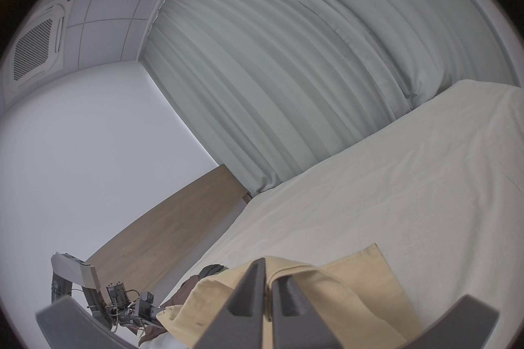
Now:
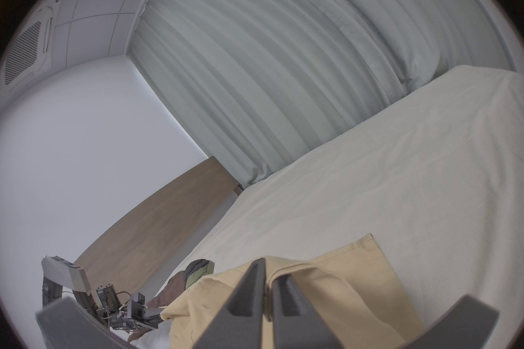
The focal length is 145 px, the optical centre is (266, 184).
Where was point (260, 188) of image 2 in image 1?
[269, 197]
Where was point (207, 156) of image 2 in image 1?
[217, 164]
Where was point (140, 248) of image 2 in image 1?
[152, 251]
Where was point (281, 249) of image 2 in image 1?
[296, 256]
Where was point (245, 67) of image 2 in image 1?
[258, 80]
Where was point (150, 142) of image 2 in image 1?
[162, 148]
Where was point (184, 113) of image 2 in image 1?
[196, 122]
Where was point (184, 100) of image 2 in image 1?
[197, 109]
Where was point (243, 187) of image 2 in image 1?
[251, 195]
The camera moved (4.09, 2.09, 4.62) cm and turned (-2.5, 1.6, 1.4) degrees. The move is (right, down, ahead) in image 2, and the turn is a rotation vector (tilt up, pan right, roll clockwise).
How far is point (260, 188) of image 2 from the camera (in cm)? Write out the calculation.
In image 1: (269, 197)
Lens distortion: small
Corrected for the turn = (269, 197) rotated by (2.5, -1.6, -1.4) degrees = (265, 191)
Shift in x = 265 - 260 = 5 px, too small to triangulate
Estimated depth ≈ 105.5 cm
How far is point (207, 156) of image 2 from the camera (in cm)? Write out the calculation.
In image 1: (217, 164)
Lens distortion: small
Corrected for the turn = (217, 164) rotated by (2.5, -1.6, -1.4) degrees = (212, 159)
Shift in x = 212 - 207 = 5 px, too small to triangulate
Estimated depth ≈ 139.5 cm
